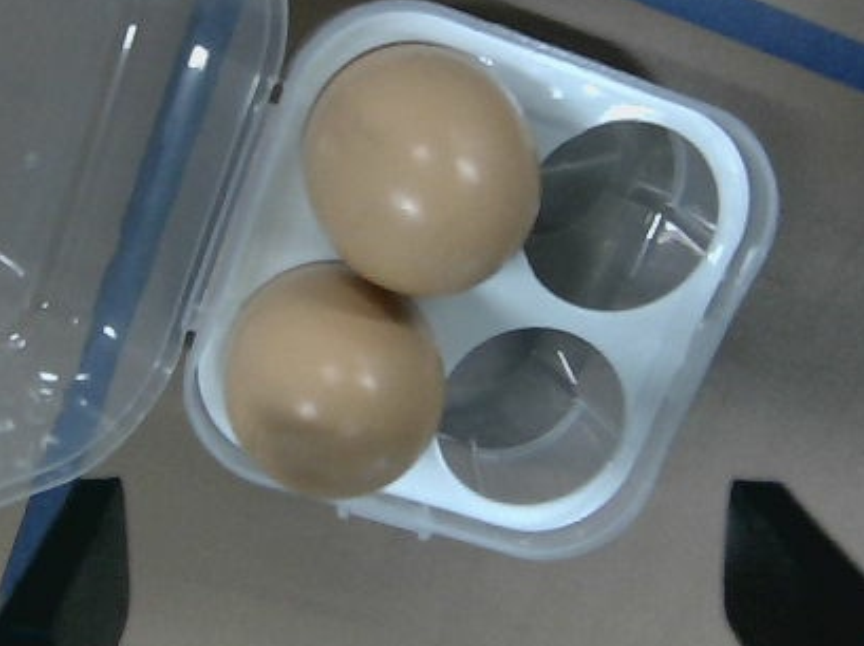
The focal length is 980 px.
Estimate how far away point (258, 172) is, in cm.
18.5
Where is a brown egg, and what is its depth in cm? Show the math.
Location: (332, 387)
Endpoints: (234, 332), (431, 438)
Apparent span = √((431 − 234)² + (438 − 332)²) = 224 px
Actual span ≈ 4.1 cm
Depth = focal length × actual span ÷ apparent span = 980 × 4.1 ÷ 224 = 17.9 cm
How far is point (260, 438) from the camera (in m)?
0.175
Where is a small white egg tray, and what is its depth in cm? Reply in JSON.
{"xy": [658, 345], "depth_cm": 20.1}
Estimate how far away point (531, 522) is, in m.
0.207
